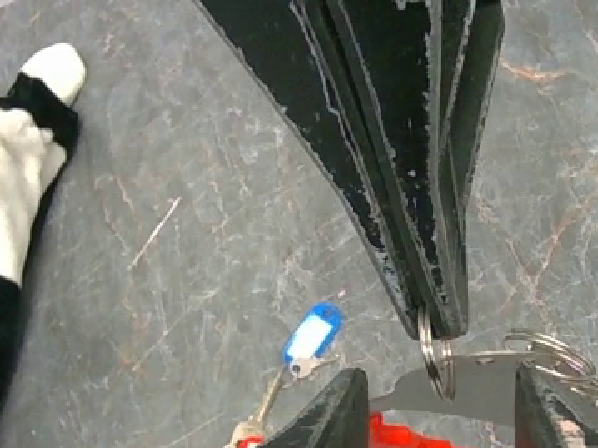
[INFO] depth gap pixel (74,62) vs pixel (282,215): 21.5 cm
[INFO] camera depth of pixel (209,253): 56.2 cm
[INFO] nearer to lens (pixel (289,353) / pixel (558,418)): pixel (558,418)
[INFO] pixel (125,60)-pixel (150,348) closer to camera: pixel (150,348)
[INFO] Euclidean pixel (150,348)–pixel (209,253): 8.1 cm
